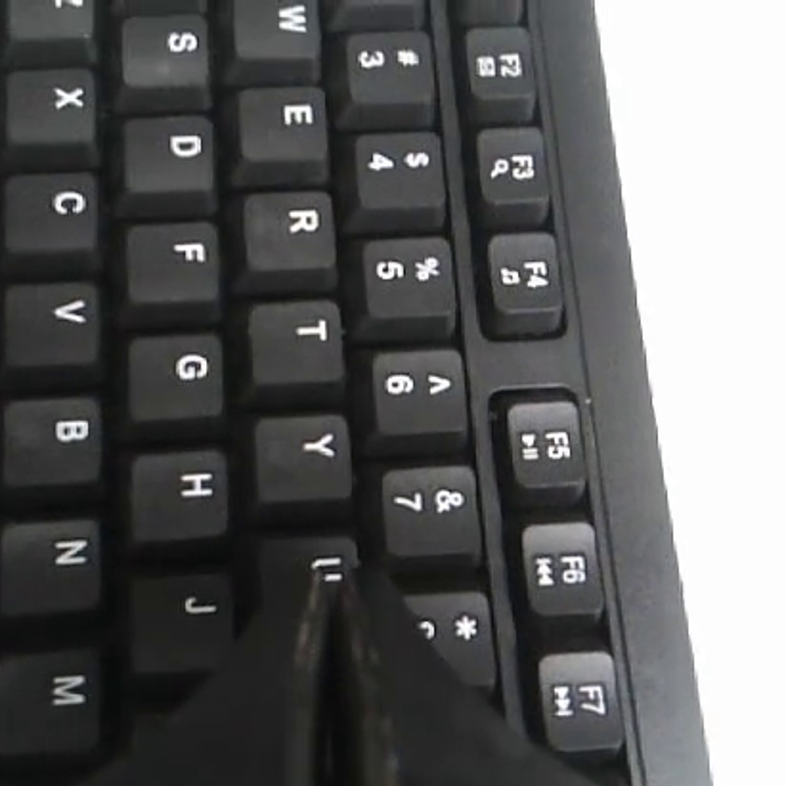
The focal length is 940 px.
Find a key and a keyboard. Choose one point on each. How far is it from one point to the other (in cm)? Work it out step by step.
Key: pixel (46, 559), depth ≈ 14.0 cm
Keyboard: pixel (174, 310), depth ≈ 15.1 cm
Offset across the image ≈ 4.2 cm
Depth offset = 15.1 − 14.0 = 1.1 cm
Distance = √(offset across the image² + depth offset²) = √(4.2² + 1.1²) = 4.3 cm
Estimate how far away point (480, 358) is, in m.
0.153
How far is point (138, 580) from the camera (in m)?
0.140
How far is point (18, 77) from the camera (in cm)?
15.9
